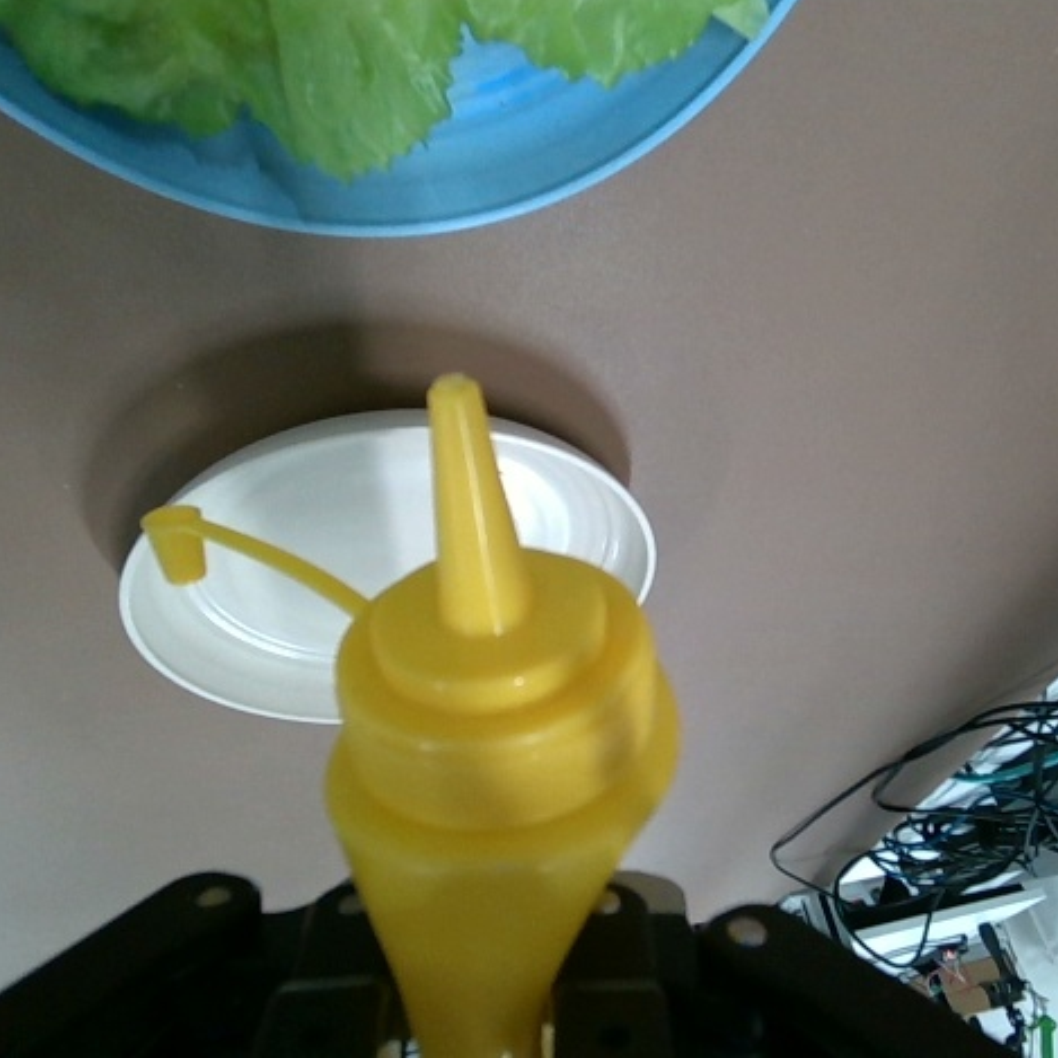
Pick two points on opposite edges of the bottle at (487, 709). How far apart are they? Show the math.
Real span: about 4.1 cm
Edges: (325, 796), (648, 625)
Span in the image = sqrt((648 - 325)^2 + (796 - 625)^2) = 365 px
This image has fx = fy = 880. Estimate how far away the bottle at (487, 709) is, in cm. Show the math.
Distance from the camera = focal length * real span / span in the image = 880 * 4.1 / 365 = 9.9 cm
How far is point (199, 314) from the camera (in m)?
0.249
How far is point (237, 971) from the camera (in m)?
0.102
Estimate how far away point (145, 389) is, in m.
0.264
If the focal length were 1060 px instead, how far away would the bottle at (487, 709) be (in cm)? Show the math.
Distance from the camera = focal length * real span / span in the image = 1060 * 4.1 / 365 = 11.9 cm
